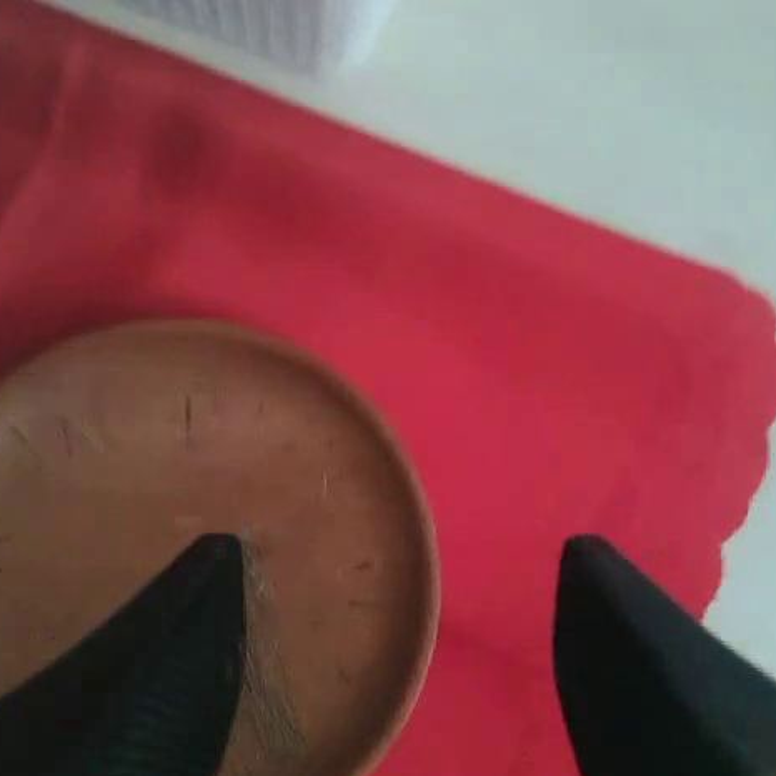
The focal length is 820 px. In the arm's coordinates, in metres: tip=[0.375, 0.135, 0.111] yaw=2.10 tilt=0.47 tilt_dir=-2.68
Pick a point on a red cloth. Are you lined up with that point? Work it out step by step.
Red cloth: at (573, 378)
Going straight down, the gripper lands at: (378, 529)
Offset right in the picture: about 0.058 m
Offset up in the picture: about 0.046 m
Picture right, in the arm's axes = (cos(yaw), sin(yaw)) = (cos(2.10), sin(2.10)) = (-0.505, 0.863)
Picture up, in the arm's axes = (-sin(yaw), cos(yaw)) = (-0.863, -0.505)
Move = offset right * picture right + offset up * picture up = 0.058 * (-0.505, 0.863) + 0.046 * (-0.863, -0.505) = (-0.069, 0.027) m
New position = tip + move = (0.375, 0.135) + (-0.069, 0.027) = (0.306, 0.162) m
Distance to move = sqrt((-0.069)^2 + 0.027^2) = 0.074 m
Lined up (within 0.02 m)? 0.074 >= 0.02, so no
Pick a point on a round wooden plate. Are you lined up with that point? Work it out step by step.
Round wooden plate: at (144, 437)
Going straight down, the gripper lands at: (378, 529)
Offset right in the picture: about -0.068 m
Offset up in the picture: about 0.026 m
Picture right, in the arm's axes = (cos(yaw), sin(yaw)) = (cos(2.10), sin(2.10)) = (-0.505, 0.863)
Picture up, in the arm's axes = (-sin(yaw), cos(yaw)) = (-0.863, -0.505)
Move = offset right * picture right + offset up * picture up = -0.068 * (-0.505, 0.863) + 0.026 * (-0.863, -0.505) = (0.012, -0.072) m
New position = tip + move = (0.375, 0.135) + (0.012, -0.072) = (0.387, 0.063) m
Distance to move = sqrt(0.012^2 + (-0.072)^2) = 0.073 m
Lined up (within 0.02 m)? 0.073 >= 0.02, so no
